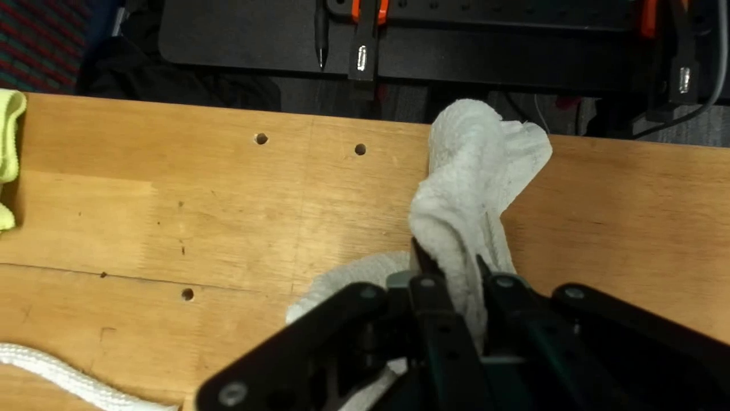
From the look of it, the soft white-grey cloth towel near (462,188) is 15.3 centimetres from the camera.
Between the spot at (361,331) and the spot at (393,84), the more distant from the lens is the spot at (393,84).
The depth of the spot at (363,96) is 32.5 centimetres.
The spot at (710,340) appears at a camera distance of 10.0 centimetres.
The scene depth at the spot at (227,230) is 32.8 centimetres.
The actual distance between the spot at (235,325) and the soft white-grey cloth towel near (462,188) is close to 23.2 centimetres.
From the viewpoint of this photo, the spot at (174,217) is 33.3 centimetres away.
